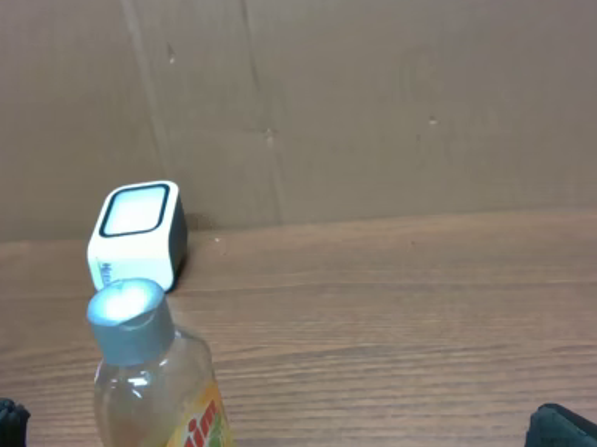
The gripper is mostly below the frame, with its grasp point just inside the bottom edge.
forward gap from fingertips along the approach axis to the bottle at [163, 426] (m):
0.083
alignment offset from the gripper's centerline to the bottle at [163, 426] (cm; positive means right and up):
(-5.1, -8.2)
